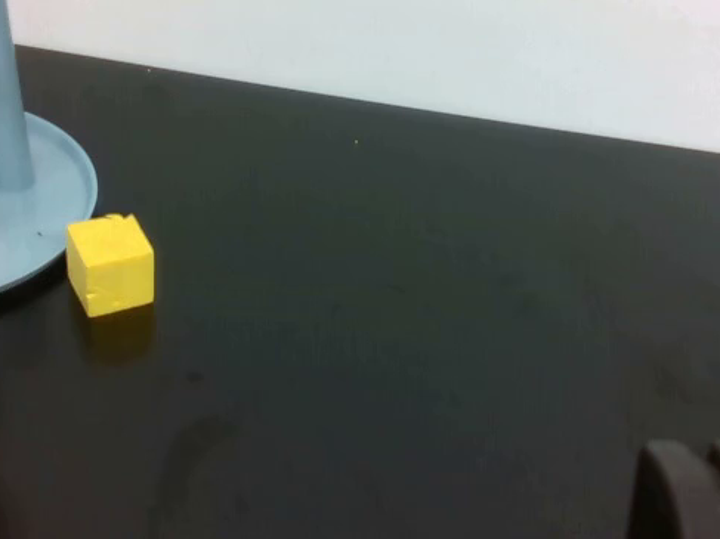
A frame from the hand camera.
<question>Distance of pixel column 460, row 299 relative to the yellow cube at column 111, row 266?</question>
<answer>14.4cm</answer>
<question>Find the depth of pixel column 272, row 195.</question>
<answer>41.5cm</answer>
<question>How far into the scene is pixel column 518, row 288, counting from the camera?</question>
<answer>39.1cm</answer>
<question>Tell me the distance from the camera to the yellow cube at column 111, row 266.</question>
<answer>33.0cm</answer>
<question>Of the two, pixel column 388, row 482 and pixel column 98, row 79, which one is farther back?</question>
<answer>pixel column 98, row 79</answer>
